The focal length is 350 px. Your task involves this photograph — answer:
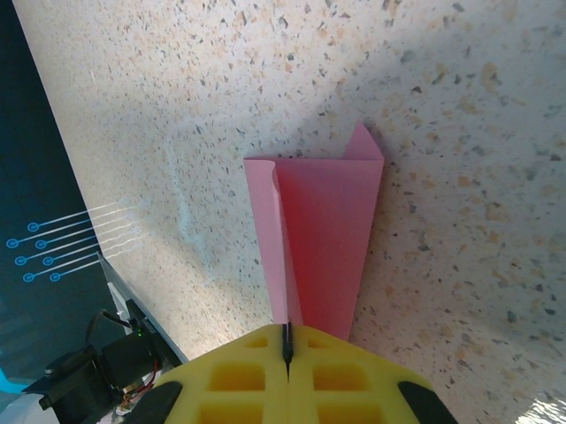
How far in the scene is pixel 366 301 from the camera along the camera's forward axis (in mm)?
123

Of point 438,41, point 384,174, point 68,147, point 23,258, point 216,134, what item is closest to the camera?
point 438,41

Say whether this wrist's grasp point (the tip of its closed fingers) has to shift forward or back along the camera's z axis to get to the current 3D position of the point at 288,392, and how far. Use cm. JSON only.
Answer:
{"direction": "back", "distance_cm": 3.3}

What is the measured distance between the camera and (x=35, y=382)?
40.0cm

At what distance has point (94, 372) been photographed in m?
0.42

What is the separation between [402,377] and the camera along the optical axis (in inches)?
2.48

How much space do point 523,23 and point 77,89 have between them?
0.42m

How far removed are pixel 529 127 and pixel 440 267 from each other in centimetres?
4.2

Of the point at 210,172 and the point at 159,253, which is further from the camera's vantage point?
the point at 159,253

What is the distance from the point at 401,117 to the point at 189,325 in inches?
11.65

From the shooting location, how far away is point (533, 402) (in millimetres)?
87

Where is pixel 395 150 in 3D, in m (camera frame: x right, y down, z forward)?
(0.030, -0.018, 0.094)

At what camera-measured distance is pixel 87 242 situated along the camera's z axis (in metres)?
0.71

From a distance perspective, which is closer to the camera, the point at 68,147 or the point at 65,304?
the point at 68,147

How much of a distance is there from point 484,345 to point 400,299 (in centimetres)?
2.6

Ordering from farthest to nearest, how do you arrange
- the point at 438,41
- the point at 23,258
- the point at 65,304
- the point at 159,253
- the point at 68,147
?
the point at 65,304 → the point at 23,258 → the point at 68,147 → the point at 159,253 → the point at 438,41

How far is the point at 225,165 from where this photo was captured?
0.555 feet

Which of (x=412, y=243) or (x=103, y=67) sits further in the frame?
(x=103, y=67)

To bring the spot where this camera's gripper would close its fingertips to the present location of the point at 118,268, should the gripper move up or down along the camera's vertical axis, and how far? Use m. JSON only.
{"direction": "down", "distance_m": 0.053}

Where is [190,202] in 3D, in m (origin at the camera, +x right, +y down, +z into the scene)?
(-0.060, -0.008, 0.222)

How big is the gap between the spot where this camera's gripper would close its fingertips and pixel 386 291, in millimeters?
40

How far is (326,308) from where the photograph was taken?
5.10 inches

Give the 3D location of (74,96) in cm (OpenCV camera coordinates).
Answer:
(-24.0, -13.6, 39.2)

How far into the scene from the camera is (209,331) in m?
0.28

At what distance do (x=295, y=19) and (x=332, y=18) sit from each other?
15 millimetres

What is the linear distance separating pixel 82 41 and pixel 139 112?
0.378 feet

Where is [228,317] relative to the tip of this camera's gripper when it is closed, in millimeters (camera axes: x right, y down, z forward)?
(-40, 36, 145)
